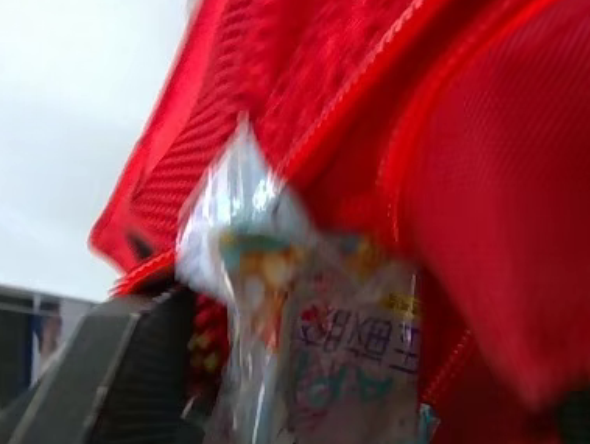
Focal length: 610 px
- Estimate how far from the lens the packet @ <312, 408> is.
- 9 cm
- For this image, determine the depth of the surface at <389, 161>.
- 8 cm
- depth from camera for the surface at <408, 341>
- 10 cm
- Which has more distance from the camera: the surface at <534, 345> or the surface at <229, 91>?
- the surface at <229, 91>
